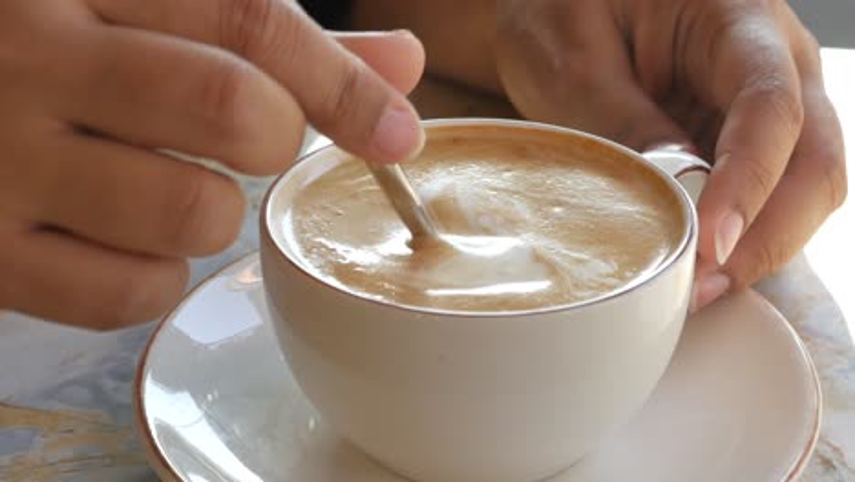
How far away does the metal spoon located at (404, 199) sit from the point where this was shot? Use m. Number only.
Answer: 0.353
What is the true 3D distance from the cup handle located at (682, 167) to the metal spoon located at (404, 199)? Use m. Number only.
Answer: 0.081
